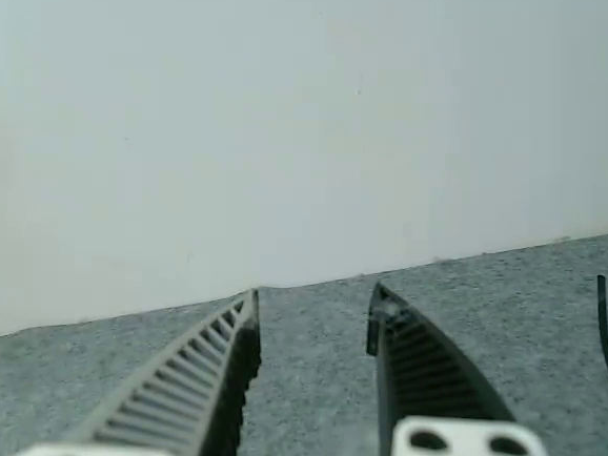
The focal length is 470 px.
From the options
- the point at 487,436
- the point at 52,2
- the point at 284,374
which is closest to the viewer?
the point at 487,436

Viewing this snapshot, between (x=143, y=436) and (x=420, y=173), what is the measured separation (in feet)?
1.304

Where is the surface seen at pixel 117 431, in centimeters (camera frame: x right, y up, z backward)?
(-3.1, -3.3, -7.9)

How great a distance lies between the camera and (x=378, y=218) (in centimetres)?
45.8

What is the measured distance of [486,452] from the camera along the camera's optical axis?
7.1 cm

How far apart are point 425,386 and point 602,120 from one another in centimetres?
42.5

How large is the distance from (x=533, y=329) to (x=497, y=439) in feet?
1.000

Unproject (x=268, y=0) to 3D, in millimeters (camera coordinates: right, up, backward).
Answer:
(-30, 193, -401)

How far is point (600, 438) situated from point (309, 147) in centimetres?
30.6

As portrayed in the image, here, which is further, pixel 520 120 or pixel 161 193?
pixel 161 193

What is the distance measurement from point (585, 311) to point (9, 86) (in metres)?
0.521

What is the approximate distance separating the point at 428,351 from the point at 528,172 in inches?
15.37

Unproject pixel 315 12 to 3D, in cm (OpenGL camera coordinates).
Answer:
(0.9, 18.4, -40.2)

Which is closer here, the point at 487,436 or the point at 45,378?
the point at 487,436

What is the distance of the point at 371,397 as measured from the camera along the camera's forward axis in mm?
313

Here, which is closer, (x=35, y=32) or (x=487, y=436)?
(x=487, y=436)

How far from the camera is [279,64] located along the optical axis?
418 millimetres

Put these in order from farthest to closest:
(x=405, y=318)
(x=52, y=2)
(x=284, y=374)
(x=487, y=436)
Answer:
(x=52, y=2), (x=284, y=374), (x=405, y=318), (x=487, y=436)

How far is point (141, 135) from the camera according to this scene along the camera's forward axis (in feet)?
1.455

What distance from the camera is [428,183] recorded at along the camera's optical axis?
0.445m

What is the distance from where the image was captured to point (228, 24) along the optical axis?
1.343ft

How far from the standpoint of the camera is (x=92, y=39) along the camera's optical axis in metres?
0.419

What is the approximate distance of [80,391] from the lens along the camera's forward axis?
388mm
